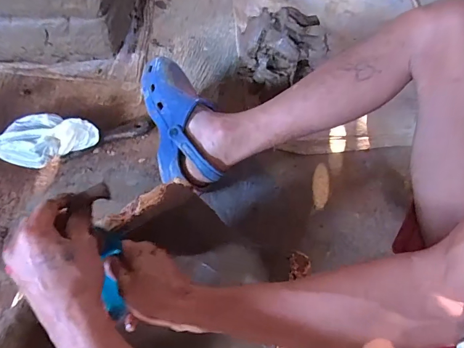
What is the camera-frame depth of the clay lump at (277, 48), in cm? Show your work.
Edge pixels: (237, 48), (328, 48)
Physical size across the line of sight ≈ 18.2 cm
Apparent size = 328 - 237 = 91 px
Focal length ≈ 360 px
Depth = focal length * physical size / apparent size = 360 * 18.2 / 91 = 72.0 cm
